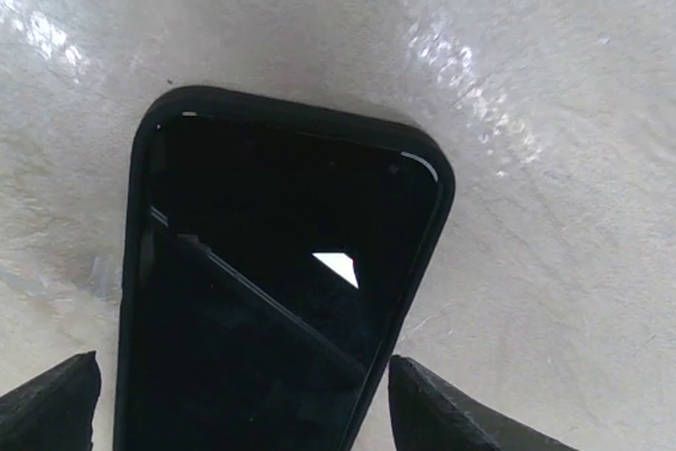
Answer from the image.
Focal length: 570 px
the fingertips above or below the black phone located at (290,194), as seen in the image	below
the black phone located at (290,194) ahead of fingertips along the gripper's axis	2 cm
